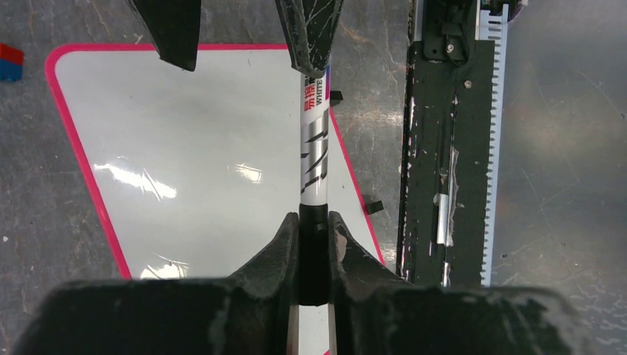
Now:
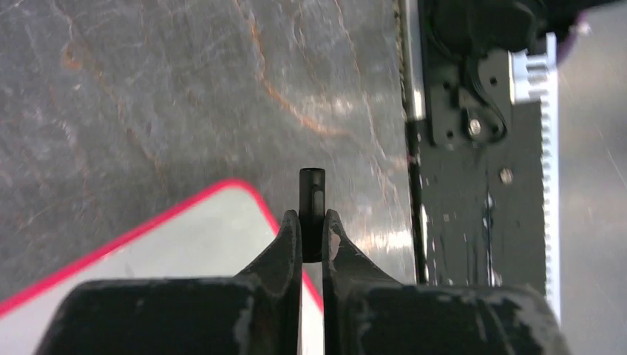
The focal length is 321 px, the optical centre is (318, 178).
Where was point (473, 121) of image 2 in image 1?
[450, 45]
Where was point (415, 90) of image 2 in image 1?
[417, 24]
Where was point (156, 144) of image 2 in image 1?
[257, 31]
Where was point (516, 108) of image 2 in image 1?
[478, 43]
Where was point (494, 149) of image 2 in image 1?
[462, 67]
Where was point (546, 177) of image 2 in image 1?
[494, 92]
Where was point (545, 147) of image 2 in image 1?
[495, 72]
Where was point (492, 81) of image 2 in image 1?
[464, 24]
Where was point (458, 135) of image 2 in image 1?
[439, 53]
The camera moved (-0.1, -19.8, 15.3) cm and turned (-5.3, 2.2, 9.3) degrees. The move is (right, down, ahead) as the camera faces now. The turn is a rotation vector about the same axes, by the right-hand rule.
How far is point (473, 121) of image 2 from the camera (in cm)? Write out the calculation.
Same point in image 1: (450, 45)
Lens distortion: small
Corrected for the turn = (450, 45) rotated by (5.3, -2.2, -9.3) degrees = (415, -9)
Disparity in y = -9 - 121 = -130 px
Pixels from centre = -9 - 178 = -187 px
Depth = (focal length * move down - pixels from centre * move ahead) / disparity = (321 * (-19.8) - (-187) * 15.3) / (-130) = (-6355.8 - (-2861.1)) / (-130) = -3494.7 / (-130) = 26.9 cm
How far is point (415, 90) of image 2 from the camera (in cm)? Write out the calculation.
Same point in image 1: (417, 24)
Lens distortion: small
Corrected for the turn = (417, 24) rotated by (5.3, -2.2, -9.3) degrees = (379, -26)
Disparity in y = -26 - 90 = -116 px
Pixels from centre = -26 - 178 = -204 px
Depth = (focal length * move down - pixels from centre * move ahead) / disparity = (321 * (-19.8) - (-204) * 15.3) / (-116) = (-6355.8 - (-3121.2)) / (-116) = -3234.6 / (-116) = 27.9 cm
